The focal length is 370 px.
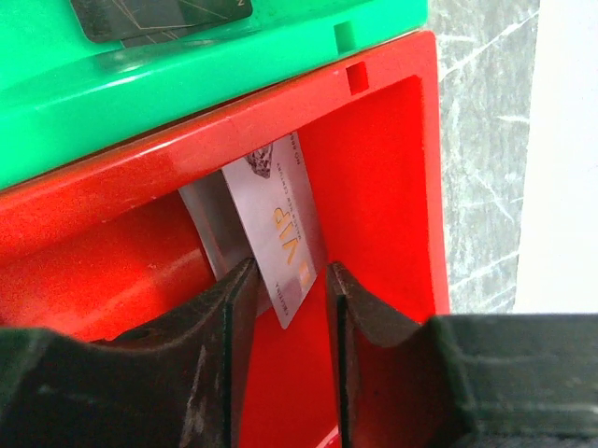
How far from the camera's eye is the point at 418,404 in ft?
0.133

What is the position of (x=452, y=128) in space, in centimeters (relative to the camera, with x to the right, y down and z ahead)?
(10.7, -6.8, 26.7)

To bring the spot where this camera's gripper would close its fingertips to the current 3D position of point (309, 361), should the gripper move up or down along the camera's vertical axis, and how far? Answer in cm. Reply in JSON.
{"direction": "down", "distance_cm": 4.5}

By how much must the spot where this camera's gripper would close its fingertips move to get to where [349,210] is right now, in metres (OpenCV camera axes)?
(0.021, -0.021, 0.004)

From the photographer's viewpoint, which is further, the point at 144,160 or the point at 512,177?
the point at 512,177

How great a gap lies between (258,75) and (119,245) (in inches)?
3.76

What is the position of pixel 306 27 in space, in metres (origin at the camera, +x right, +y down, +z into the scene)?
(0.000, -0.042, 0.079)

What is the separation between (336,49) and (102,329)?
0.131m

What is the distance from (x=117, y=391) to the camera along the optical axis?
0.045 metres

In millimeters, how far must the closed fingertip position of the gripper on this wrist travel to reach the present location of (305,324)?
48

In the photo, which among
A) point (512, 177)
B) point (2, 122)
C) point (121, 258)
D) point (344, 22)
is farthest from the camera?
point (512, 177)

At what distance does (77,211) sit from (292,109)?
46 mm

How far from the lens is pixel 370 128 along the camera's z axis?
0.410ft

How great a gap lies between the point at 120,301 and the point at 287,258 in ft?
0.225

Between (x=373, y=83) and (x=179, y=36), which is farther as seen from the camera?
(x=179, y=36)

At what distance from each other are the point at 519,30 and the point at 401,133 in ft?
0.842

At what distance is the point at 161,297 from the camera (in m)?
0.153

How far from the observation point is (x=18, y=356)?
32mm

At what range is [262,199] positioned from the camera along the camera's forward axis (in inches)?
5.47

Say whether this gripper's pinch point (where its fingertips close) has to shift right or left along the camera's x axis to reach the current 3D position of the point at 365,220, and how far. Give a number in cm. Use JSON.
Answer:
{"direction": "right", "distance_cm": 2.7}

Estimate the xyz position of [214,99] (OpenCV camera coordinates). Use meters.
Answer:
(-0.018, -0.023, 0.070)

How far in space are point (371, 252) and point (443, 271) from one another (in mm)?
30

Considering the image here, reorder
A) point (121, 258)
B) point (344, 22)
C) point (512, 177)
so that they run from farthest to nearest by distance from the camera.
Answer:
point (512, 177) → point (121, 258) → point (344, 22)

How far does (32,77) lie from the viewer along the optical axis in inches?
4.36

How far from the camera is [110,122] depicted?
6.0 cm

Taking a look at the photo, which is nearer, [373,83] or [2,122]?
[2,122]

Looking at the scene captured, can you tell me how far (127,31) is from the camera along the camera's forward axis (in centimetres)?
12.1
